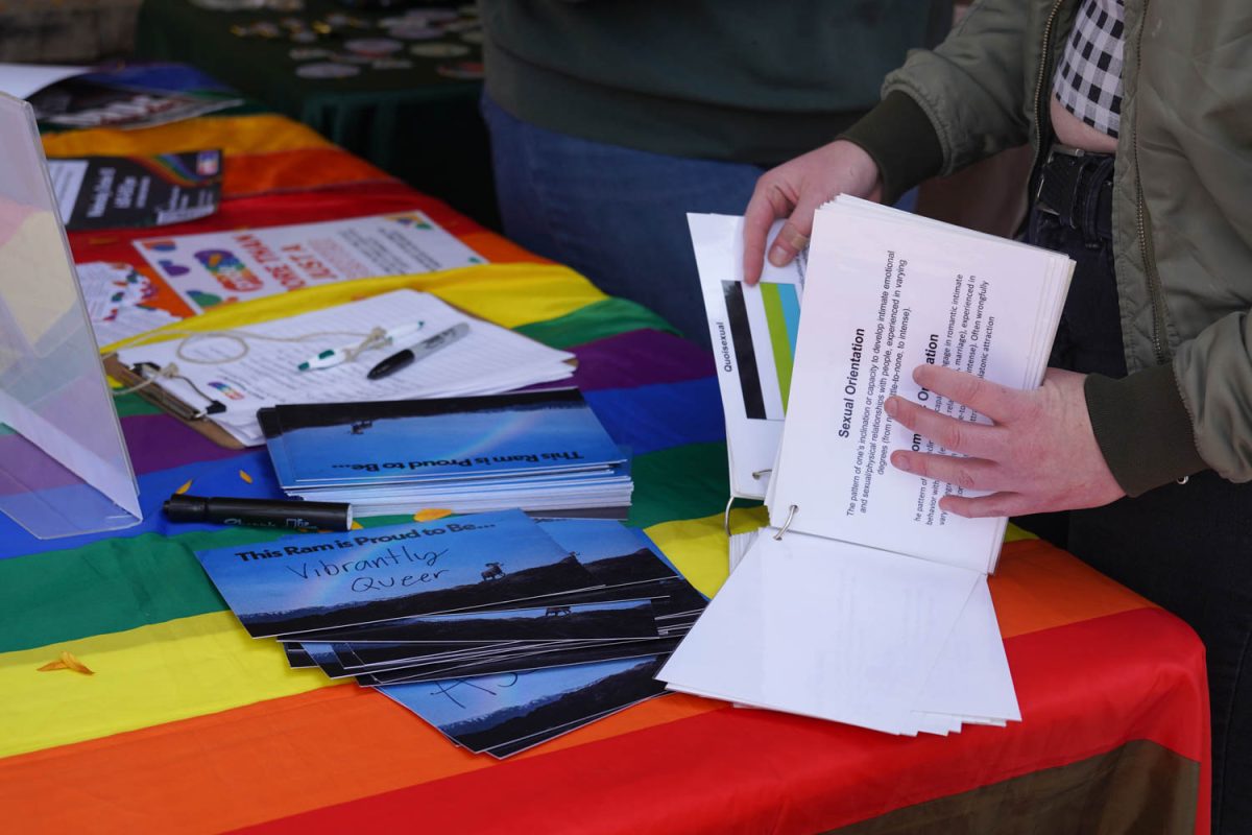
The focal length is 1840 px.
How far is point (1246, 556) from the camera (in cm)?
119.6
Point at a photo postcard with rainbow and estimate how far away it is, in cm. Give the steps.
Position in the image: (390, 571)
Opposite edges: (218, 586), (571, 556)
Size in pixels = sqrt((571 - 218)^2 + (586 - 556)^2) = 354 px
Real size: about 22.9 cm
Depth = focal length * real size / size in pixels = 1840 * 22.9 / 354 = 119.0 cm
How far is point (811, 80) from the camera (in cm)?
180.4
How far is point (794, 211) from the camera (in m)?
1.36
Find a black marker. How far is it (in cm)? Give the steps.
Position in the image: (259, 513)
Opposite edges: (165, 507), (351, 517)
Size in pixels = sqrt((351 - 165)^2 + (517 - 507)^2) = 186 px
Real size: about 12.6 cm
Depth = focal length * real size / size in pixels = 1840 * 12.6 / 186 = 124.6 cm
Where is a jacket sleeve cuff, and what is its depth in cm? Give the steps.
Position in the image: (1141, 428)
Opposite edges: (1101, 375), (1170, 481)
Size in pixels = sqrt((1170 - 1101)^2 + (481 - 375)^2) = 126 px
Real size: about 7.8 cm
Depth = focal length * real size / size in pixels = 1840 * 7.8 / 126 = 113.9 cm
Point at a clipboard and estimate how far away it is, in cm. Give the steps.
Position in the image: (173, 402)
Opposite edges: (102, 359), (245, 448)
Size in pixels = sqrt((245 - 102)^2 + (448 - 359)^2) = 168 px
Real size: about 12.9 cm
Depth = focal length * real size / size in pixels = 1840 * 12.9 / 168 = 141.3 cm
